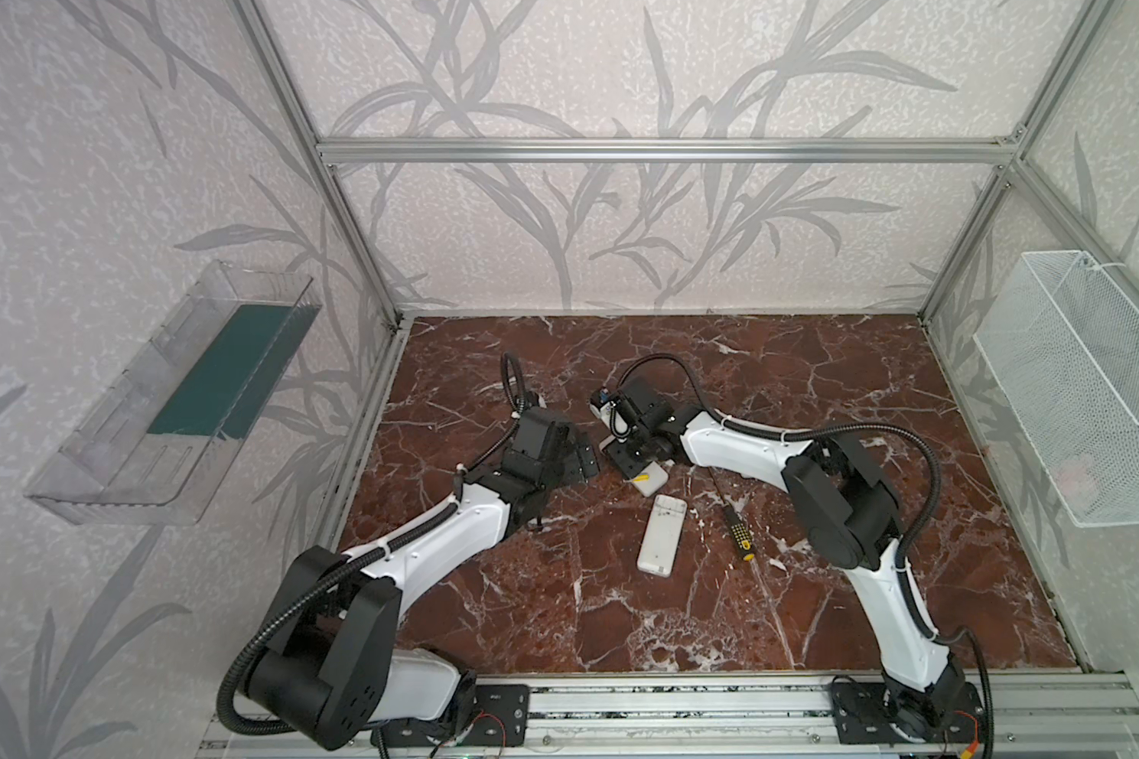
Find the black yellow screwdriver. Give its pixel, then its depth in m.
(743, 539), 0.895 m
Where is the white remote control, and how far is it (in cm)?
(664, 532), 91.9 cm
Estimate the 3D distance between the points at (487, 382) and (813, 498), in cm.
75.5
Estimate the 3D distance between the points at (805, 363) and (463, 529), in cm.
81.7
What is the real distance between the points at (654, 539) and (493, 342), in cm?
55.4
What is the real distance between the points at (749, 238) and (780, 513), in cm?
54.8
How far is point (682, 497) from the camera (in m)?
0.960
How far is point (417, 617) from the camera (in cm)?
84.4
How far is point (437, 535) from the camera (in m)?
0.531
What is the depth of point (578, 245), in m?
1.163
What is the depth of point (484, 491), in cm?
62.1
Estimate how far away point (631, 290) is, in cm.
125.1
